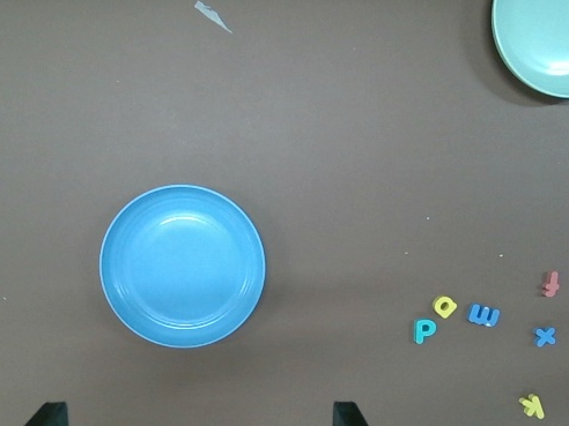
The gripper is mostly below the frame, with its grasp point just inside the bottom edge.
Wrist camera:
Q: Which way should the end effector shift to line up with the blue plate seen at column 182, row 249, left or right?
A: It's left for the blue plate seen at column 182, row 249.
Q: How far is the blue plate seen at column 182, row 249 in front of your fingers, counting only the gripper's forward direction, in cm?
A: Looks like 39.0 cm.
